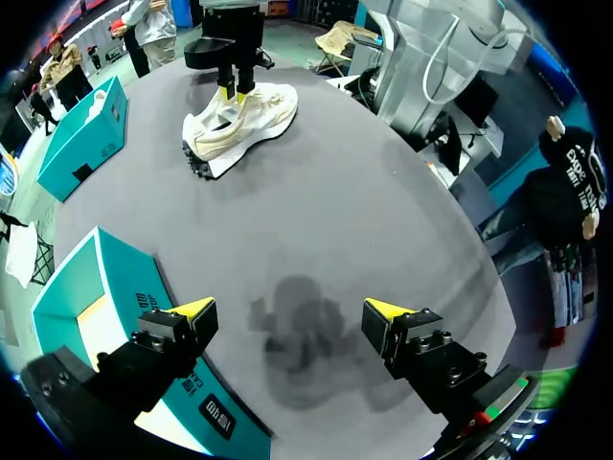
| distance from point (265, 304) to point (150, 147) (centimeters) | 44.7 |
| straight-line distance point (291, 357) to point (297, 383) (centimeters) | 4.5 |
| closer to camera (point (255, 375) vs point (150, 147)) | point (255, 375) |
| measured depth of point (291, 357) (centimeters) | 25.0 |
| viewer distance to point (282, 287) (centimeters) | 28.8 |
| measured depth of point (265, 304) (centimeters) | 27.6 |
